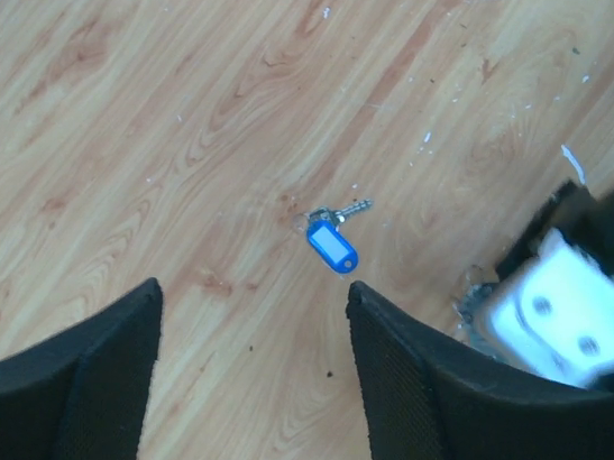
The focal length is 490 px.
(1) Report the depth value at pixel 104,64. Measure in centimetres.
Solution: 46.6 centimetres
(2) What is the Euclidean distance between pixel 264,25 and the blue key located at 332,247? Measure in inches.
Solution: 8.8 inches
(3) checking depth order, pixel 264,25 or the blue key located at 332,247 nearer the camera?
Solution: the blue key located at 332,247
